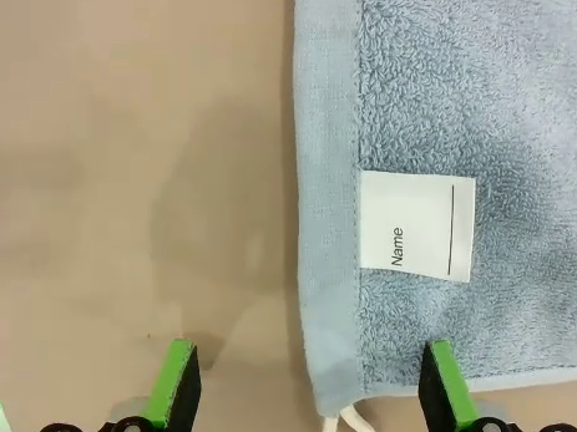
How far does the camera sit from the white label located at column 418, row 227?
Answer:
0.132 m
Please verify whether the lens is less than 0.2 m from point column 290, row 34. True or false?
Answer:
True
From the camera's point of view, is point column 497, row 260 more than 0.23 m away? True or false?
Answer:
False
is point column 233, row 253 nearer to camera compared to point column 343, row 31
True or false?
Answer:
False
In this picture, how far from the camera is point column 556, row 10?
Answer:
0.112 m
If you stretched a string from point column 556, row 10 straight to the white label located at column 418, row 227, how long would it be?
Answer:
0.083 m
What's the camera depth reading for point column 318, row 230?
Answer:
0.134 m
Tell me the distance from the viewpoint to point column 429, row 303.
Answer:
0.140 m
